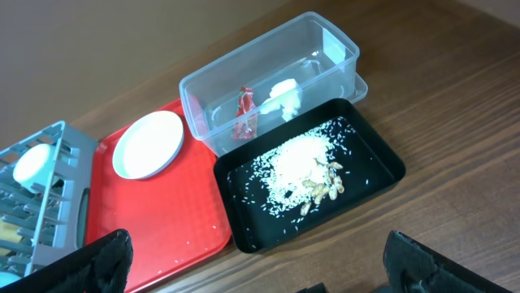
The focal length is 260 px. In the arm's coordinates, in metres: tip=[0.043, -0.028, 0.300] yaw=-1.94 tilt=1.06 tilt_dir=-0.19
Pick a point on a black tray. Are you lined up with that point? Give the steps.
Black tray: at (370, 161)
Spot straight below the gripper: below the picture
Offset right in the picture ≈ 0.092 m
Offset up in the picture ≈ 0.194 m
Picture right, in the arm's axes = (cos(yaw), sin(yaw)) = (cos(-1.94), sin(-1.94)) = (-0.361, -0.933)
Picture up, in the arm's axes = (-sin(yaw), cos(yaw)) = (0.933, -0.361)
Move = offset right × picture right + offset up × picture up = 0.092 × (-0.361, -0.933) + 0.194 × (0.933, -0.361) = (0.148, -0.156) m
Goal = tip + move = (0.043, -0.028) + (0.148, -0.156) = (0.191, -0.184) m
Length of the move = √(0.148² + (-0.156)²) = 0.215 m
Lined up (within 0.02 m)? 0.215 ≥ 0.02, so no
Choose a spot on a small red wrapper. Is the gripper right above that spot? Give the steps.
Small red wrapper: at (244, 130)
Spot straight below the gripper: below the picture
Offset right in the picture ≈ -0.104 m
Offset up in the picture ≈ 0.258 m
Picture right, in the arm's axes = (cos(yaw), sin(yaw)) = (cos(-1.94), sin(-1.94)) = (-0.361, -0.933)
Picture up, in the arm's axes = (-sin(yaw), cos(yaw)) = (0.933, -0.361)
Move = offset right × picture right + offset up × picture up = -0.104 × (-0.361, -0.933) + 0.258 × (0.933, -0.361) = (0.278, 0.004) m
Goal = tip + move = (0.043, -0.028) + (0.278, 0.004) = (0.321, -0.024) m
Length of the move = √(0.278² + 0.004²) = 0.278 m
Lined up (within 0.02 m)? 0.278 ≥ 0.02, so no
